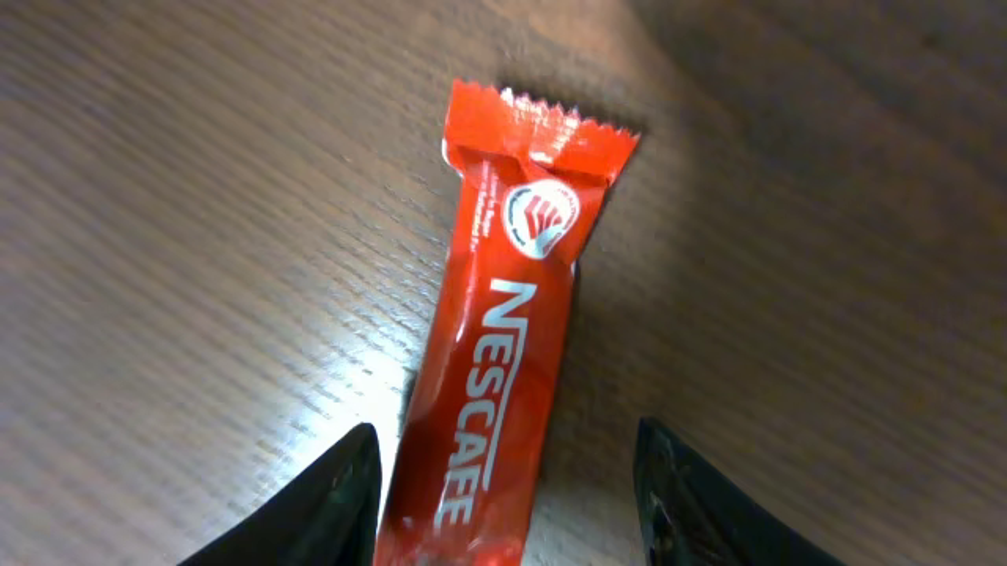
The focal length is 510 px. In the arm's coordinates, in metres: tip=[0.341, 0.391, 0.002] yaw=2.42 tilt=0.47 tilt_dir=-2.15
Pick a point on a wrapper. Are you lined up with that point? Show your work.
Wrapper: at (537, 158)
Where the gripper would land: (497, 468)
Offset right in the image ≈ 0.007 m
Offset up in the image ≈ 0.057 m
Image right, in the arm's axes = (cos(yaw), sin(yaw)) = (cos(2.42), sin(2.42)) = (-0.751, 0.661)
Image up, in the arm's axes = (-sin(yaw), cos(yaw)) = (-0.661, -0.751)
Move = offset right * image right + offset up * image up = 0.007 * (-0.751, 0.661) + 0.057 * (-0.661, -0.751) = (-0.043, -0.038) m
Goal = tip + move = (0.341, 0.391) + (-0.043, -0.038) = (0.298, 0.353) m
Distance to move = sqrt((-0.043)^2 + (-0.038)^2) = 0.057 m
Lined up (within 0.02 m)? 0.057 >= 0.02, so no
